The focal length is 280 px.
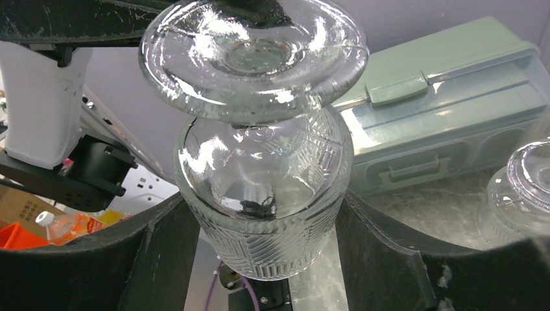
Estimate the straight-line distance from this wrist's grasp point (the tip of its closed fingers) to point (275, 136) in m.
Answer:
0.06

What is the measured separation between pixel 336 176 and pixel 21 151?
0.38m

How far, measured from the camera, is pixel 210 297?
0.58 metres

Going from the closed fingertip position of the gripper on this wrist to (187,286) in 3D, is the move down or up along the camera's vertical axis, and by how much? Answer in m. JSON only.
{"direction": "down", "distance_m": 0.033}

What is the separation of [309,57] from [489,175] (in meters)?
0.60

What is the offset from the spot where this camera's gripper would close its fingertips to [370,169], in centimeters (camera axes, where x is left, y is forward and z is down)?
(-16.4, 34.6, 0.8)

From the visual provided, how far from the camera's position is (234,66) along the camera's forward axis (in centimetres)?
7.7

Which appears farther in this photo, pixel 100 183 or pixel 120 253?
pixel 100 183

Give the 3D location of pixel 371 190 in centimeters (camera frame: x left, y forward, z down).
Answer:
(-18.3, 55.9, 7.2)

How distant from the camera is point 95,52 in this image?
1.854 feet

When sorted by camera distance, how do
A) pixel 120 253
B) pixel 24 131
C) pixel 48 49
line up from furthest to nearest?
pixel 24 131
pixel 48 49
pixel 120 253

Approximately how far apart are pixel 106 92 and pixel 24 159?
346 mm

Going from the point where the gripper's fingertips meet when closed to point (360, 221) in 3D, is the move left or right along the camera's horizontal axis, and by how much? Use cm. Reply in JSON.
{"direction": "right", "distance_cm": 3.2}

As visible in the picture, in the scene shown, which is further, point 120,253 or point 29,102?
point 29,102

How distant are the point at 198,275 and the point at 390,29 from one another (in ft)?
2.22

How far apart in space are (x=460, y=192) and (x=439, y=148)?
0.464 ft

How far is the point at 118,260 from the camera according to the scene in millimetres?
62

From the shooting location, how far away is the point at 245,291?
0.56 metres

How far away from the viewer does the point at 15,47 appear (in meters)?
0.22

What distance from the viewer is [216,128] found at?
93 millimetres

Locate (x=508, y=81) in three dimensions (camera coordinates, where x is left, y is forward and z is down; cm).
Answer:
(-35.4, 43.1, -11.3)

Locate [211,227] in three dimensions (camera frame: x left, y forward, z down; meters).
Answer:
(0.025, 0.101, 0.026)

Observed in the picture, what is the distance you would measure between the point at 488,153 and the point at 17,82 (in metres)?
0.64

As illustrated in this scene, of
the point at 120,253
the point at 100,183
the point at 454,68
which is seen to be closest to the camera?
the point at 120,253

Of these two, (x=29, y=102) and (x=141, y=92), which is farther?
(x=141, y=92)

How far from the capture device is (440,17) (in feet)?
1.93

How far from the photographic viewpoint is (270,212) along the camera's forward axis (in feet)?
0.30
